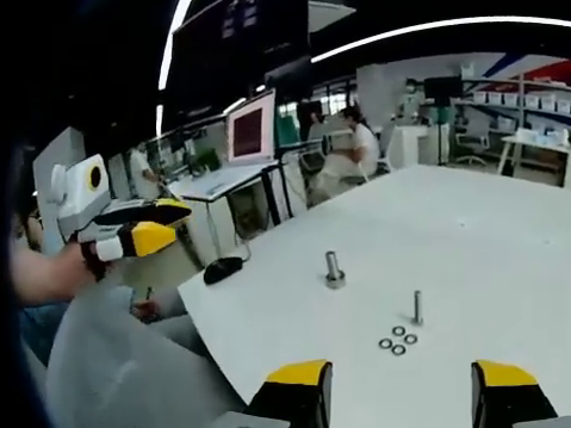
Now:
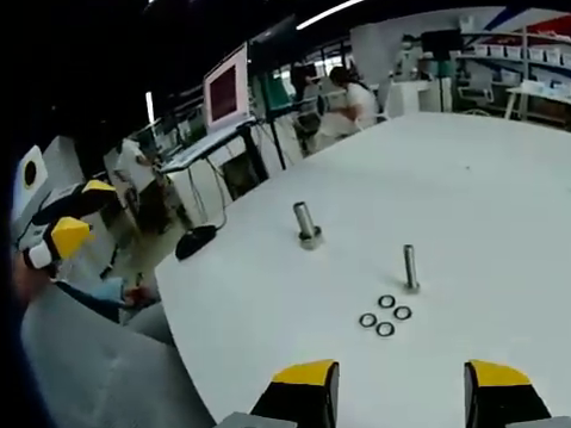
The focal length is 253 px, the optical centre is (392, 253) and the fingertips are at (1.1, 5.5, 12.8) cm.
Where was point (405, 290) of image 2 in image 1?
[412, 323]
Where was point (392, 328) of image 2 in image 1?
[404, 349]
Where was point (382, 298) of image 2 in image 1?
[395, 328]
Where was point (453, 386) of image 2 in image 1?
[457, 400]
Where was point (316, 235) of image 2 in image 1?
[340, 278]
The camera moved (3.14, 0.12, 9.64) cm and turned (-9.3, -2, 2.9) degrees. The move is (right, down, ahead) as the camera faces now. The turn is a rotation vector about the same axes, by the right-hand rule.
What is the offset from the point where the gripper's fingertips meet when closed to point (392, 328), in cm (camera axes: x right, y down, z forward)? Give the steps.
In image 1: (404, 349)
Lens distortion: small
Corrected for the turn = (404, 349) rotated by (9.3, 2, -2.9) degrees = (416, 304)
Disparity in x = 416 - 392 = 24 px
Pixels from centre = 416 - 392 = 24 px
Depth = (focal length × move right - pixels from centre × move ahead) / disparity = (253 × 3.14 - 24 × 9.64) / 24 = (794.42 - 231.36) / 24 = 563.06 / 24 = 23.5 cm
Right of the camera ≈ 0.0 cm
Down from the camera ≈ 7.2 cm
Offset = (right, down, depth) - fingertips = (0.0, 7.2, 23.5) - (1.1, 5.5, 12.8) = (-1.1, 1.7, 10.7) cm
Would closing now pinch that exact spot? no
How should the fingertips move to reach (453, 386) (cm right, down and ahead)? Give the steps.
In image 1: (457, 400)
Lens distortion: too large to triangulate
Estimated depth ≈ 17.8 cm
Right of the camera ≈ 4.9 cm
Down from the camera ≈ 10.7 cm
Offset = (right, down, depth) - fingertips = (4.9, 10.7, 17.8) - (1.1, 5.5, 12.8) = (3.8, 5.2, 5.0) cm
Would closing now pinch that exact spot? no
